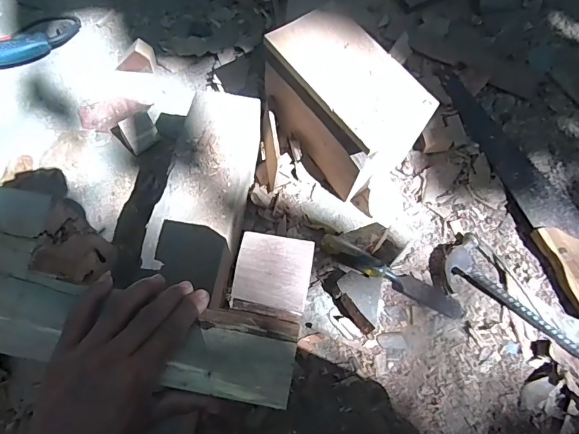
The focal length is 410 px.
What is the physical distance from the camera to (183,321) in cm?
30.7

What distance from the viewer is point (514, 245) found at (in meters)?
0.704

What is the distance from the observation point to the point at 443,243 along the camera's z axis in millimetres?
703

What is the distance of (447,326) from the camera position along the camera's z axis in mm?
641

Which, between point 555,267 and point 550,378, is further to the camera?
point 555,267

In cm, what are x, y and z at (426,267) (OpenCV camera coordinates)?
(22.0, 8.6, 68.4)

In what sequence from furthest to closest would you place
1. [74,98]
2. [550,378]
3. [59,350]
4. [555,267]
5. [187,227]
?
[74,98] → [555,267] → [550,378] → [187,227] → [59,350]

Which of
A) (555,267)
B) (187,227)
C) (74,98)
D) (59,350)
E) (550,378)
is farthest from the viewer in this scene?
(74,98)

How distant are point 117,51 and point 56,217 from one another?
58.8cm

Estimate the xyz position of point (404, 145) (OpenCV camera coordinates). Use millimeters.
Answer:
(171, -105, 642)

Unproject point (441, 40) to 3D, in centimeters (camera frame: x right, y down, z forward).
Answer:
(29.9, -34.9, 87.2)

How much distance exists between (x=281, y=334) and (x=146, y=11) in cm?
80.7

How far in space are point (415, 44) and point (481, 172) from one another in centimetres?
29.7

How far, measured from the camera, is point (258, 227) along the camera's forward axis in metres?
0.674

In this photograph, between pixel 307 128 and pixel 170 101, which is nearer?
pixel 307 128

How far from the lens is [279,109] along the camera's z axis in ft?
2.394

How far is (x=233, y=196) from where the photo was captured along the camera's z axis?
0.560 meters

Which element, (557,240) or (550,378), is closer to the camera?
(550,378)

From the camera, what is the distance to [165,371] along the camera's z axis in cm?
30.4

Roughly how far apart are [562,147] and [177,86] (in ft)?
2.372

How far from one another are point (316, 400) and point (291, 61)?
493mm

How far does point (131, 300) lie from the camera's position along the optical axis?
0.313 metres

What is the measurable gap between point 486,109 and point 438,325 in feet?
1.406
